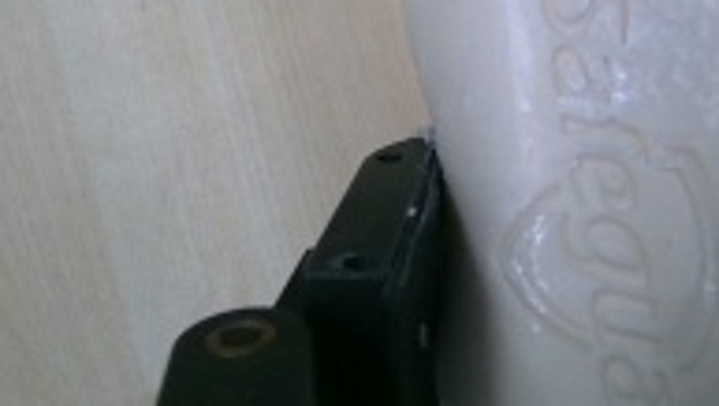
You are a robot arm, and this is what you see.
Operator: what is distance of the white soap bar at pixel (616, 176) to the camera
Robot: I'd estimate 0.066 metres.
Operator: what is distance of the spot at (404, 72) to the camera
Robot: I'd estimate 0.193 metres.
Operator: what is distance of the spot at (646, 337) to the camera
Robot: I'd estimate 0.065 metres.
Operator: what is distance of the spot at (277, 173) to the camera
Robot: I'd estimate 0.198 metres.
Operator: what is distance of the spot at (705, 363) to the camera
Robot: I'd estimate 0.065 metres.
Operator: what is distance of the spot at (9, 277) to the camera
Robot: I'd estimate 0.208 metres.
